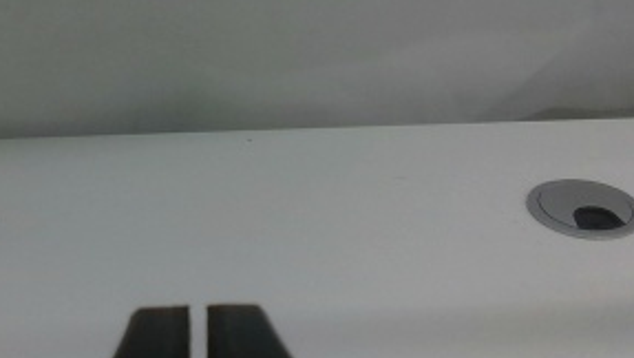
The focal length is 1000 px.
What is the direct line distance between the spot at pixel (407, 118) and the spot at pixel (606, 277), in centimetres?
20 centimetres.
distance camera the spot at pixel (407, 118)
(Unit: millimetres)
648 millimetres.
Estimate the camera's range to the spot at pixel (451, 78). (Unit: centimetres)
64 centimetres.
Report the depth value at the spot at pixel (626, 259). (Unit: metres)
0.50 metres.
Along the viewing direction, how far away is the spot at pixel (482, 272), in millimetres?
483 millimetres.
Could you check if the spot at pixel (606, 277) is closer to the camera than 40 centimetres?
No.
